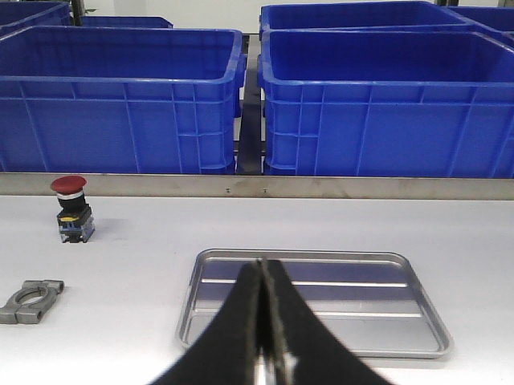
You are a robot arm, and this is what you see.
Prompt: left or right: which way should the small grey clamp block at x=18, y=312 move to be centred horizontally in the shot?
A: left B: right
Response: B

Prompt: To keep away from the metal tray at x=368, y=296, should the gripper head left or head right?
A: left B: right
Response: A

Prompt: Would the gripper's fingertips pass the metal tray at x=368, y=296 on a forward move of 0.5 meters?
A: Yes B: No
Response: A

